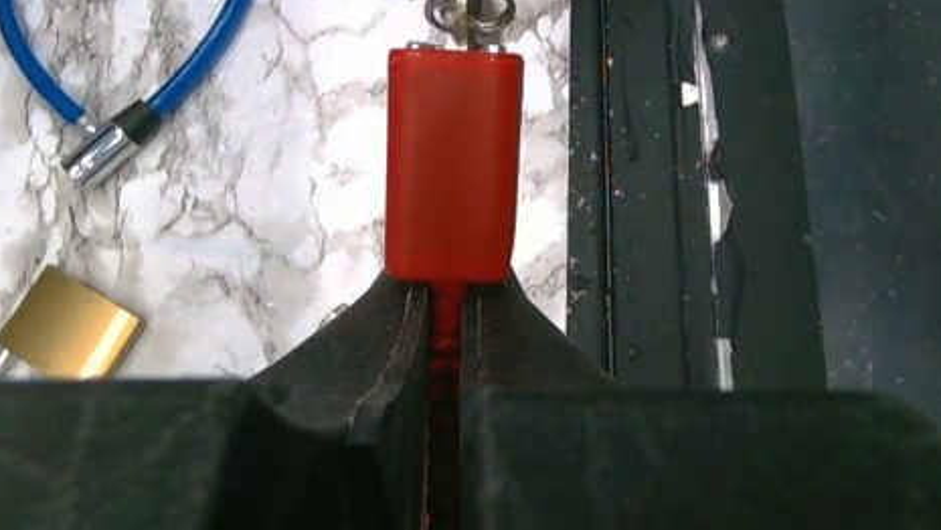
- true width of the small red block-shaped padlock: 1.7cm.
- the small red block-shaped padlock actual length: 3.0cm.
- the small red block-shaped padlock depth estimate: 10.1cm.
